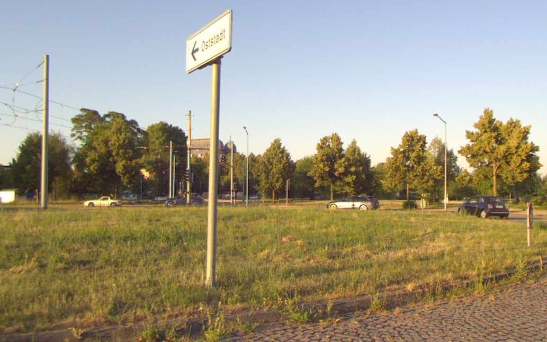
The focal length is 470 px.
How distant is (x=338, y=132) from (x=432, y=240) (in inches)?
2065

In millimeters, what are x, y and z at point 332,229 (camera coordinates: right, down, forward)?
(1472, 1409, 11629)

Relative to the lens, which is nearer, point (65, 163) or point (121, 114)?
point (121, 114)

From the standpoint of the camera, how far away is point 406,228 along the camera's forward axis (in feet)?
41.1

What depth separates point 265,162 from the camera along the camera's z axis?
73.6 meters

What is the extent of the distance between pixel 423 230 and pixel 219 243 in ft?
18.8

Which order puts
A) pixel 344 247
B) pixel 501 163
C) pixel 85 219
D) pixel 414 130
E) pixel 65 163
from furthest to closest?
pixel 65 163
pixel 414 130
pixel 501 163
pixel 85 219
pixel 344 247

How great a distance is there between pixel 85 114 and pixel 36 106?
43.9 meters

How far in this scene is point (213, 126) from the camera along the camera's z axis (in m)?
5.67

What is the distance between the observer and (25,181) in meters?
59.5

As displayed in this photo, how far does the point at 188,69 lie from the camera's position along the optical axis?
618cm

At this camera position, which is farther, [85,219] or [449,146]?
[449,146]

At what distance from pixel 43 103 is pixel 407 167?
42149 millimetres

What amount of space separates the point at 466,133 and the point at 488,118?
282 cm

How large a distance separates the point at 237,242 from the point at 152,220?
490 centimetres

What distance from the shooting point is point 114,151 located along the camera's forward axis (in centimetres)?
6290

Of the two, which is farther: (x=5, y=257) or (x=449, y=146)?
(x=449, y=146)

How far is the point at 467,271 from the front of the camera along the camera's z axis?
6932 millimetres

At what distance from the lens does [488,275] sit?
7073 millimetres

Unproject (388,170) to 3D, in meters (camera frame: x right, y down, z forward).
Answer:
(13.87, -0.06, 56.73)

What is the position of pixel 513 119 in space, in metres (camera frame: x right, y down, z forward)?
(24.87, -5.11, 49.04)

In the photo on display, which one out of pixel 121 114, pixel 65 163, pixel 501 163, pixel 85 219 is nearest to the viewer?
pixel 85 219

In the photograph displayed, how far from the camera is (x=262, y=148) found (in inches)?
2932
